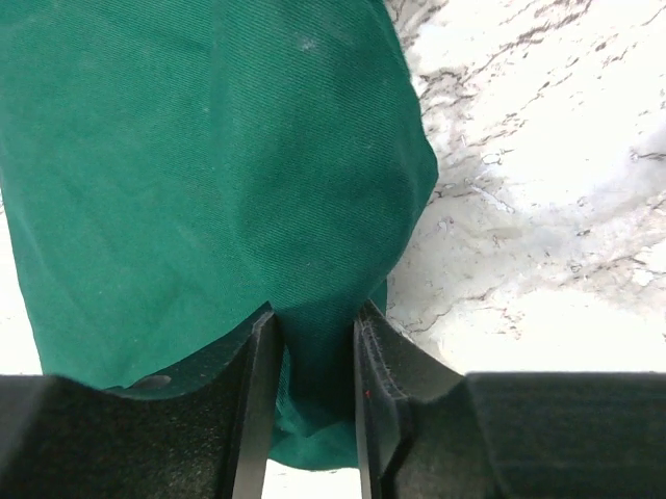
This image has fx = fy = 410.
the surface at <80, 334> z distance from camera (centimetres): 19
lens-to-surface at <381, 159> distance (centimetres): 12
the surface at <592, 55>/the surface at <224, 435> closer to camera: surface at <224, 435>
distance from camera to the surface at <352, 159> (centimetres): 11
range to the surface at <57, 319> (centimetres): 20
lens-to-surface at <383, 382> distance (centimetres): 7
